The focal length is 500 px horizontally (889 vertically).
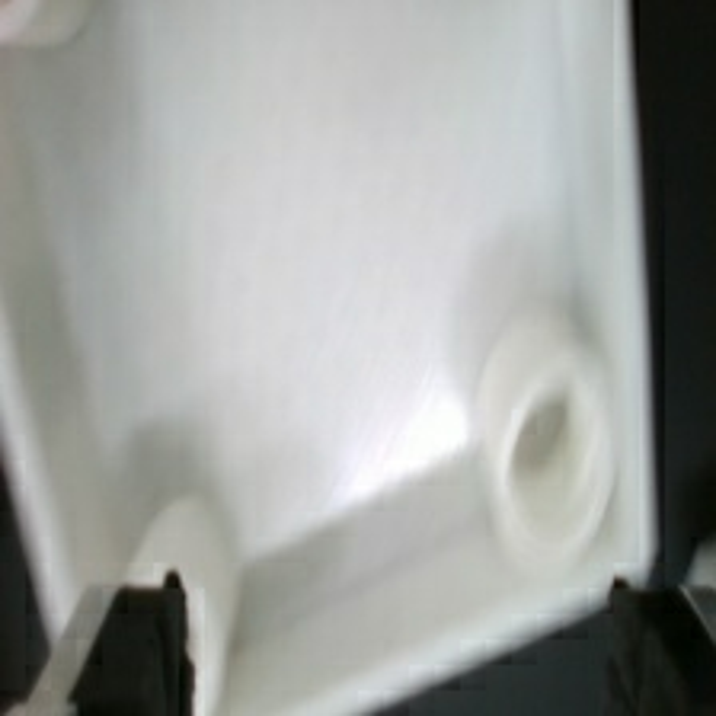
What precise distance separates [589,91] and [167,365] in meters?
0.139

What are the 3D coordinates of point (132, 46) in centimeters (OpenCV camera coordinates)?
(-6.6, -4.9, 14.4)

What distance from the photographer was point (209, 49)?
14.5 cm

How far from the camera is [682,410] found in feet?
0.569

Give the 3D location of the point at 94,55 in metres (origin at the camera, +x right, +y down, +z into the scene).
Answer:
(-0.076, -0.047, 0.144)

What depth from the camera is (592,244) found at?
16.1cm

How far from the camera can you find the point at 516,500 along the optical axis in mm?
167

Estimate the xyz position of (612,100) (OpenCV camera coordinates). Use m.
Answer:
(0.075, -0.043, 0.153)

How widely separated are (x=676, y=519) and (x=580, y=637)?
0.135ft

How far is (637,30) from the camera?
15.1cm

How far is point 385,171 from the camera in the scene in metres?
0.154

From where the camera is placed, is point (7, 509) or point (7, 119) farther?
point (7, 509)

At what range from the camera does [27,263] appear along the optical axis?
0.476 feet

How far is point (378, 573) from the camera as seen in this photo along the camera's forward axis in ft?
0.577

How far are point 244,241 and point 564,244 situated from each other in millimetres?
100

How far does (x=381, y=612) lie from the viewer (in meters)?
0.171

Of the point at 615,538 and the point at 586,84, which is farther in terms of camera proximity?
the point at 615,538

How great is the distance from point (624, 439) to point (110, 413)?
0.556 feet

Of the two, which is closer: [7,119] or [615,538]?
[7,119]

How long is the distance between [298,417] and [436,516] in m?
0.051

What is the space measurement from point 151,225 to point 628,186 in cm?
14.7
